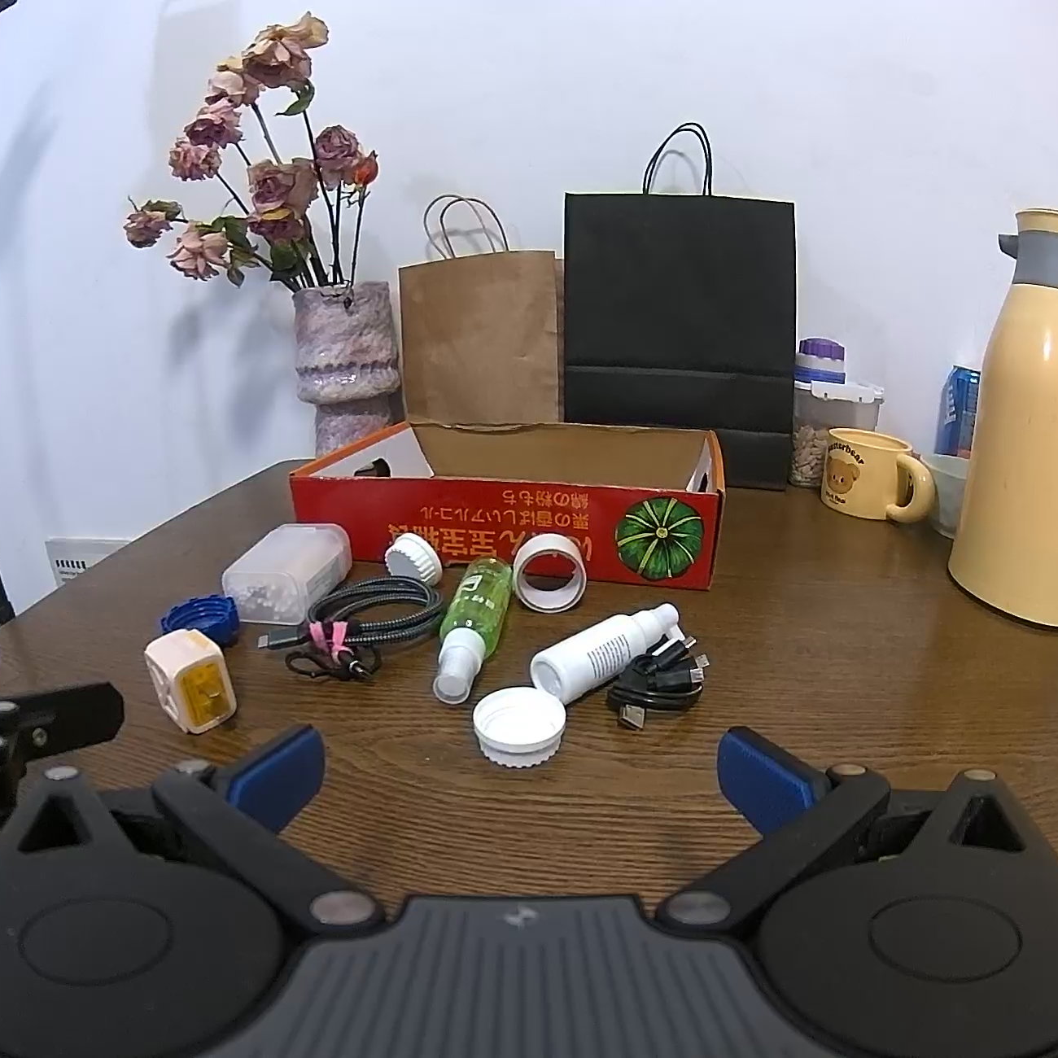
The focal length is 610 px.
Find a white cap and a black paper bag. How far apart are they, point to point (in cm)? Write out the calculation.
White cap: at (410, 556), depth ≈ 39.2 cm
Black paper bag: at (682, 288), depth ≈ 56.6 cm
Offset in the image plane ≈ 38.0 cm
Depth offset = 56.6 − 39.2 = 17.4 cm
Straight-line distance = √(offset in the image plane² + depth offset²) = √(38.0² + 17.4²) = 41.8 cm
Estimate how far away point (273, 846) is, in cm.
6.5
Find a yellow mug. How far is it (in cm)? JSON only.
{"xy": [867, 468], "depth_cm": 52.1}
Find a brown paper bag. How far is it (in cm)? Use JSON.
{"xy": [478, 321], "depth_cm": 66.9}
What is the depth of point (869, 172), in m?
0.533
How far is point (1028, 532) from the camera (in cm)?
32.0
